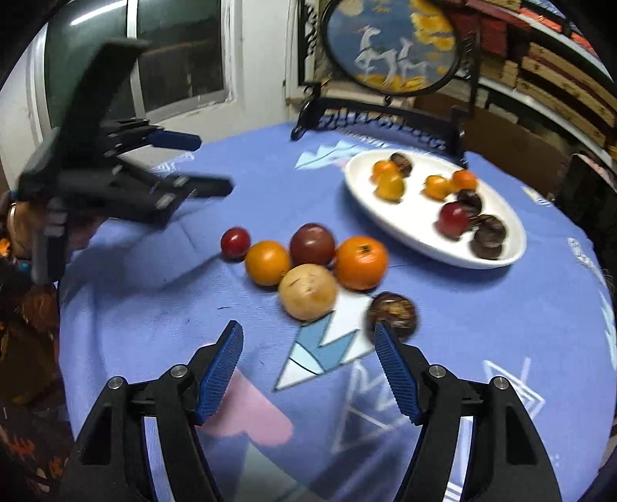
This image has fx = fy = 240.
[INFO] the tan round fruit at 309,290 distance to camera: 16 centimetres
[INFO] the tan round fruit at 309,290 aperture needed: 4 centimetres
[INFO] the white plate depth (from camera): 25 centimetres
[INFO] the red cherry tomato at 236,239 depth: 20 centimetres
